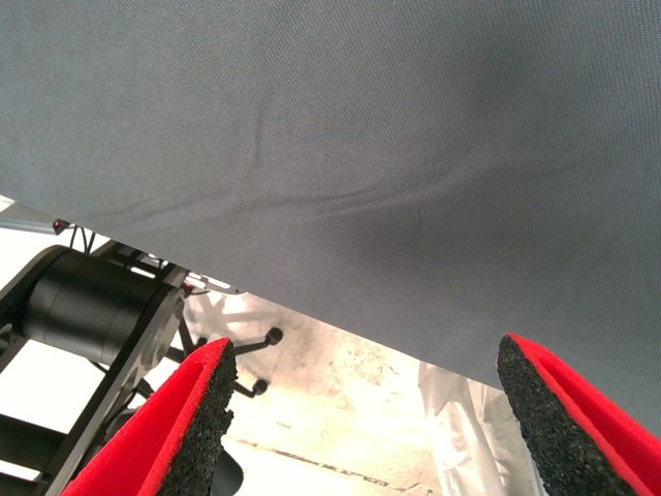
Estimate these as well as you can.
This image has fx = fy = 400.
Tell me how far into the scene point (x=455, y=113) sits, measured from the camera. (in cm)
approx. 15 cm
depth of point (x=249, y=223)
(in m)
approx. 0.19 m
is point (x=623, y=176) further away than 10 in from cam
no
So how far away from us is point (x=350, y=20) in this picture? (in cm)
approx. 13 cm
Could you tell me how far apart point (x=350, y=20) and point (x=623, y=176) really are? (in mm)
approx. 119 mm
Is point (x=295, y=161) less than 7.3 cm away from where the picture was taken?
no
